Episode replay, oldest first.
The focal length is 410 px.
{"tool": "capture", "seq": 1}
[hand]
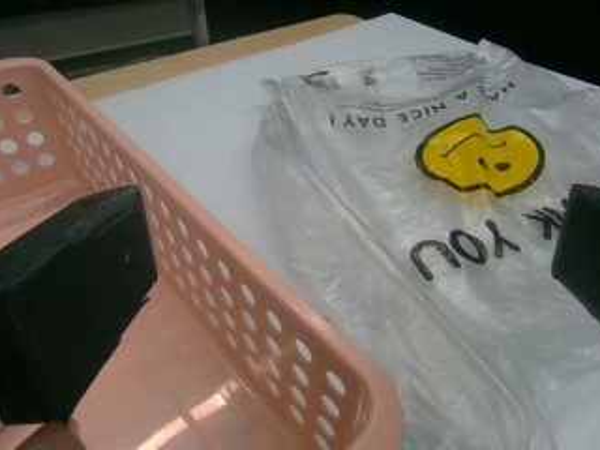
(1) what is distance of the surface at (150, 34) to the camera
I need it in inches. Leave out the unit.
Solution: 66.2
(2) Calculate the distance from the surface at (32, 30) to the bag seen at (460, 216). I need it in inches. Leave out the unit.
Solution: 65.9
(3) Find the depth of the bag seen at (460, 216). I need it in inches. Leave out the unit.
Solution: 11.1
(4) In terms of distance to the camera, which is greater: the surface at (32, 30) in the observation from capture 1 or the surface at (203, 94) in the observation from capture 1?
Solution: surface at (32, 30) in the observation from capture 1
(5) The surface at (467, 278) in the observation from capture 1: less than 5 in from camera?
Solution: No.
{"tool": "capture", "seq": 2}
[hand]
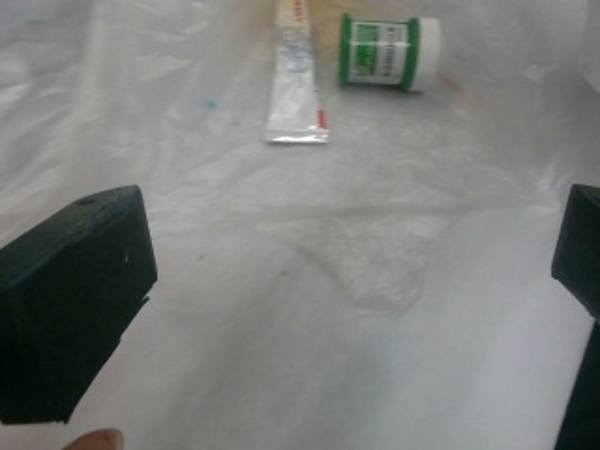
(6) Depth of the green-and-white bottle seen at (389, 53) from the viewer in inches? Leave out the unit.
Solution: 8.8
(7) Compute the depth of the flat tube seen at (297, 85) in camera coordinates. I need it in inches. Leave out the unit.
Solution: 9.5
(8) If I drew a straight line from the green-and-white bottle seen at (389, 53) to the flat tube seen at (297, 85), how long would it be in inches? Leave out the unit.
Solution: 2.2
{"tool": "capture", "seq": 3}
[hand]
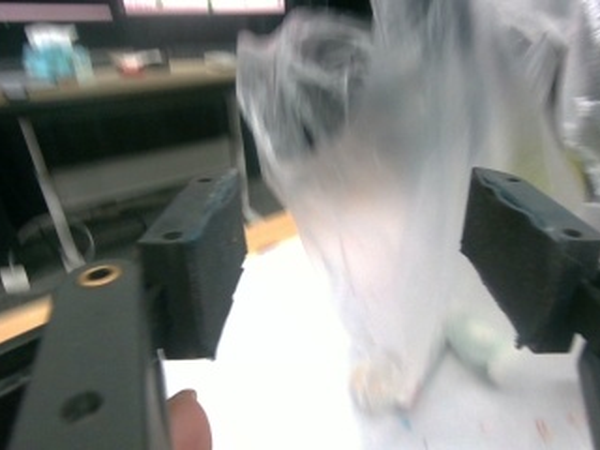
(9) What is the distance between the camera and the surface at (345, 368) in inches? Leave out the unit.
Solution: 13.9
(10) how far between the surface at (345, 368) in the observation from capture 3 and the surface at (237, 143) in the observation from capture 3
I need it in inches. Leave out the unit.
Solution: 63.6
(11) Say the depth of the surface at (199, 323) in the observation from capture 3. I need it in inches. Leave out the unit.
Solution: 3.2
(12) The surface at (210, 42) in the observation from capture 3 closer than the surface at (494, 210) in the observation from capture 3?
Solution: No.
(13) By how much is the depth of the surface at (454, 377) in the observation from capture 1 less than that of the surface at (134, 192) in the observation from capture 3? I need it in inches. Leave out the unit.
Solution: 61.3
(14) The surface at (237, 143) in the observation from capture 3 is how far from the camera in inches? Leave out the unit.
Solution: 73.2
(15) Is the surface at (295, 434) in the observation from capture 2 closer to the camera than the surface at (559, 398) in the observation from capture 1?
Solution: Yes.
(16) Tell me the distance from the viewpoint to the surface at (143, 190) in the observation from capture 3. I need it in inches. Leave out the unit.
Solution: 69.8
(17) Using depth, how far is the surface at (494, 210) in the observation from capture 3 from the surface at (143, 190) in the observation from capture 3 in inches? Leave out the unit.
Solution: 71.8
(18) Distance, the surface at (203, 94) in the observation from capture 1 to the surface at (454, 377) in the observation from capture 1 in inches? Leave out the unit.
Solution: 13.3
